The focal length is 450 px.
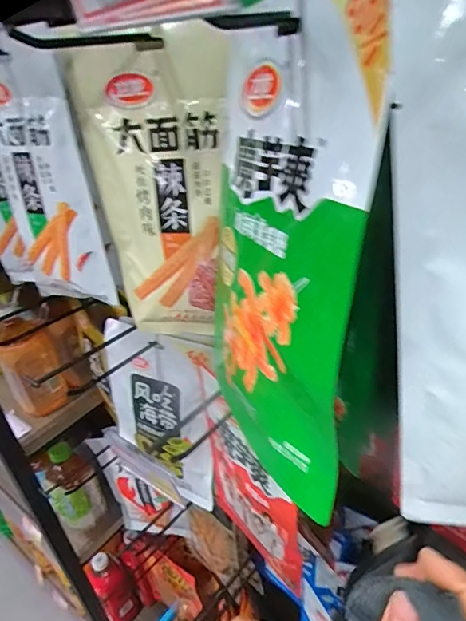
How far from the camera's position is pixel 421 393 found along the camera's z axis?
21.4cm

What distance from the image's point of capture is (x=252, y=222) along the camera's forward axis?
25.2cm

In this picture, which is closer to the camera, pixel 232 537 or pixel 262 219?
pixel 262 219

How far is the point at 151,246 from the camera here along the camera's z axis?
0.389 meters

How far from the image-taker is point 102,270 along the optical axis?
1.373 ft

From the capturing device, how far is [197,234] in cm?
36.1

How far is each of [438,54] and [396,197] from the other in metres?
0.047

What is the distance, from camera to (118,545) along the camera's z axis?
46.85 inches

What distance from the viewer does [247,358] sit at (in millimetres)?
275

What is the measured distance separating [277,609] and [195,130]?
1.021 metres

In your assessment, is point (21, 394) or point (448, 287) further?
point (21, 394)

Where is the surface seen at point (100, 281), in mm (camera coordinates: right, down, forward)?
(-127, -28, 426)

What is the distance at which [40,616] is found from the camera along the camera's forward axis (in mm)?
1583

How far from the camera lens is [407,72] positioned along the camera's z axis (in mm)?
147

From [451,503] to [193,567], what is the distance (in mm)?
959

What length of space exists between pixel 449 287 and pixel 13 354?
2.403ft

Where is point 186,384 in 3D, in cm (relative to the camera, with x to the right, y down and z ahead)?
(-5.9, 9.3, 56.1)

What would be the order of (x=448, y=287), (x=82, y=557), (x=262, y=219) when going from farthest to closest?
(x=82, y=557) → (x=262, y=219) → (x=448, y=287)

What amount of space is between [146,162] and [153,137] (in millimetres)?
21

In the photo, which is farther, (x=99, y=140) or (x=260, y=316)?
(x=99, y=140)

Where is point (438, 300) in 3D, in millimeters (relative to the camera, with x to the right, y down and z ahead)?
(85, -4, 185)

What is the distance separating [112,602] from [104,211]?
47.31 inches

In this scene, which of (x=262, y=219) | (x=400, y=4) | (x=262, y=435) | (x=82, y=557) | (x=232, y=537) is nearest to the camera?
(x=400, y=4)
